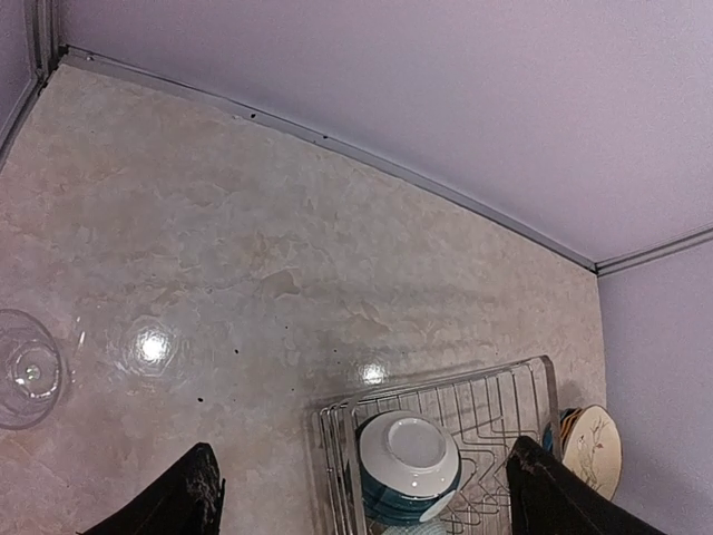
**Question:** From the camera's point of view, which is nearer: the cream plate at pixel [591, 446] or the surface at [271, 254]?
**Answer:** The nearer one is the surface at [271, 254].

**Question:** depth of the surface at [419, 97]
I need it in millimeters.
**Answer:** Approximately 441 mm.

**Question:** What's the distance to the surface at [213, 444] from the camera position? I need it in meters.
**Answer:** Estimated at 0.328 m.

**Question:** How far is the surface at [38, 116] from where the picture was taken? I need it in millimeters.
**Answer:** Its depth is about 303 mm.

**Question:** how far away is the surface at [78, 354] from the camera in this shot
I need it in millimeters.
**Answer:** I'd estimate 285 mm.

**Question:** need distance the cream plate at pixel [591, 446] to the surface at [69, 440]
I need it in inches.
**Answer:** Close to 29.9 in.

